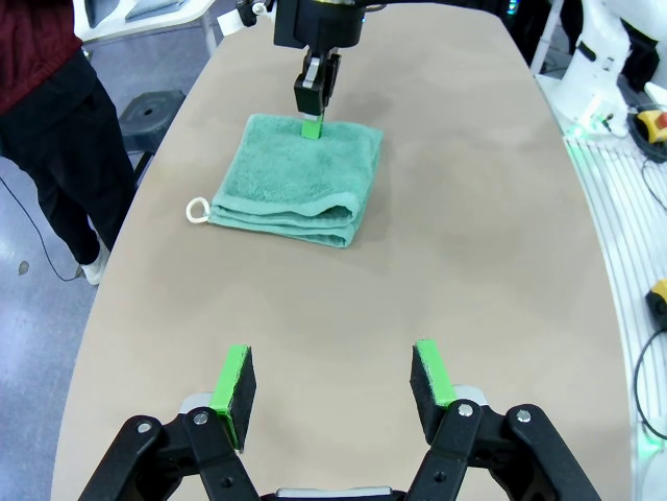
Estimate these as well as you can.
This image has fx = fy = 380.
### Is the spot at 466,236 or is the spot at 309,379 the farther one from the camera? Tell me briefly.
It would be the spot at 466,236.

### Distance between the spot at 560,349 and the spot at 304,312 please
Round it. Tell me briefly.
I get 0.26 m.

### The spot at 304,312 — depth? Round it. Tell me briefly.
About 0.36 m from the camera.

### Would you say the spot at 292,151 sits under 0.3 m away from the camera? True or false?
false

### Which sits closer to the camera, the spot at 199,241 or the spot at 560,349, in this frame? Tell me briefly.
The spot at 560,349 is closer to the camera.

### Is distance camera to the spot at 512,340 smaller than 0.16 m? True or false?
false

